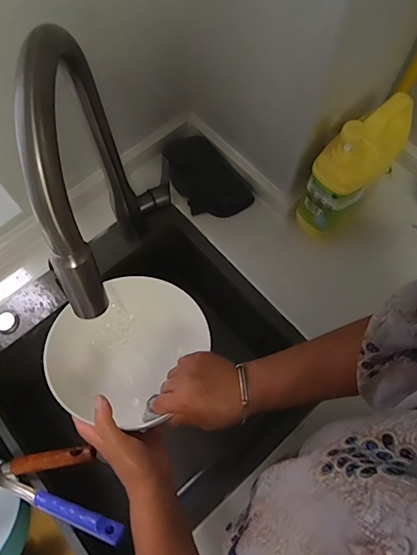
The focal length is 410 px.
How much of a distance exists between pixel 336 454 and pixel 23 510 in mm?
445

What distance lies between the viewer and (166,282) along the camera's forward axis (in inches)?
22.27

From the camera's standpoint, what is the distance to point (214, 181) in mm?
703

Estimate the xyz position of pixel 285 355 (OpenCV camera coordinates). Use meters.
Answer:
(0.085, 0.086, 0.460)

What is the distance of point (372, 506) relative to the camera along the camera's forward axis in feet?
0.87

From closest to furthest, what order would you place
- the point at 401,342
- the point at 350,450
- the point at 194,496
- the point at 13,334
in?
the point at 350,450
the point at 401,342
the point at 13,334
the point at 194,496

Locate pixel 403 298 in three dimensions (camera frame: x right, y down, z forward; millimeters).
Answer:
(190, 21, 405)

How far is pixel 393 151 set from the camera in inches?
21.53

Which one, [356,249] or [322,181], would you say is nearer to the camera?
[322,181]

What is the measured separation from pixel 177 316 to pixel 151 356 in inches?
2.77

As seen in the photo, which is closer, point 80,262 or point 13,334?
point 80,262

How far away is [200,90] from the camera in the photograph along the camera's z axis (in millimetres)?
730

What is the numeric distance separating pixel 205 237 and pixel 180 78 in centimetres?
28.2

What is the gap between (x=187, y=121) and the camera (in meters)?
0.76

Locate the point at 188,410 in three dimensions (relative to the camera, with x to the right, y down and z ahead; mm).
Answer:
(-21, 140, 439)

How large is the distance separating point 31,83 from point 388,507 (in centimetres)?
36.4

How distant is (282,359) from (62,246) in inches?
10.38

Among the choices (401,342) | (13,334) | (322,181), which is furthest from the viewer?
(13,334)

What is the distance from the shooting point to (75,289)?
0.37 meters

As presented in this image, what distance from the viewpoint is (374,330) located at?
0.41 m

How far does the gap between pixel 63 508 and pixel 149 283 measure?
0.30 metres

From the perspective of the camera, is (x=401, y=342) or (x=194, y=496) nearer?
(x=401, y=342)

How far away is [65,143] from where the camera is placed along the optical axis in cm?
59.6
